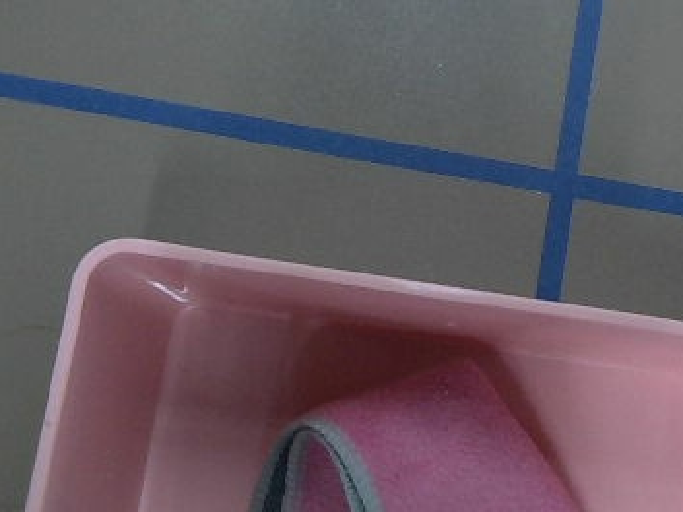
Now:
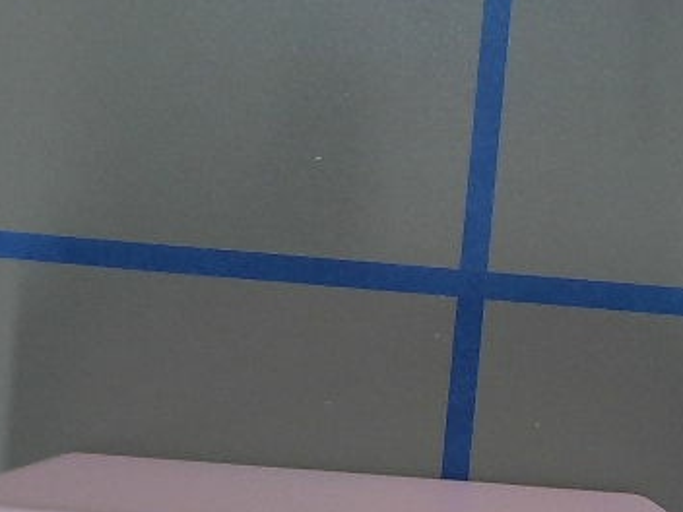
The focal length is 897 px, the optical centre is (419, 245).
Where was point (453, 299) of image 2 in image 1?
[547, 195]
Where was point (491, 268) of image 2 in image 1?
[581, 172]
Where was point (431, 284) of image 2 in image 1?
[530, 179]
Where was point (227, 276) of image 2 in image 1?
[354, 157]
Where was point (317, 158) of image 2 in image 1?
[439, 65]
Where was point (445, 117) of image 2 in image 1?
[549, 43]
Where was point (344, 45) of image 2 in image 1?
out of view
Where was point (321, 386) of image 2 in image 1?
[429, 260]
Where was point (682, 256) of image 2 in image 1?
out of view
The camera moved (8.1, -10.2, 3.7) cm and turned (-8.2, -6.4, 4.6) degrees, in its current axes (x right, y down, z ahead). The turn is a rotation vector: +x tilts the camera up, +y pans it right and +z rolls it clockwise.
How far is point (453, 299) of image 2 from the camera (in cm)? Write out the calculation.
Match in image 1: (547, 195)
Lens distortion: small
Without the rotation = (547, 195) rotated by (8.2, 6.4, -4.6) degrees = (645, 47)
Parallax in y = 47 - 299 = -252 px
Pixels from centre = 47 - 245 = -198 px
Depth = (focal length × move down - pixels from centre × move ahead) / parallax = (897 × (-10.2) - (-198) × 3.7) / (-252) = (-9149.4 - (-732.6)) / (-252) = -8416.8 / (-252) = 33.4 cm
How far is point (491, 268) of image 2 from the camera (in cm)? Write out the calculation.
Match in image 1: (581, 172)
Lens distortion: small
Without the rotation = (581, 172) rotated by (8.2, 6.4, -4.6) degrees = (680, 19)
Parallax in y = 19 - 268 = -249 px
Pixels from centre = 19 - 245 = -226 px
Depth = (focal length × move down - pixels from centre × move ahead) / parallax = (897 × (-10.2) - (-226) × 3.7) / (-249) = (-9149.4 - (-836.2)) / (-249) = -8313.2 / (-249) = 33.4 cm
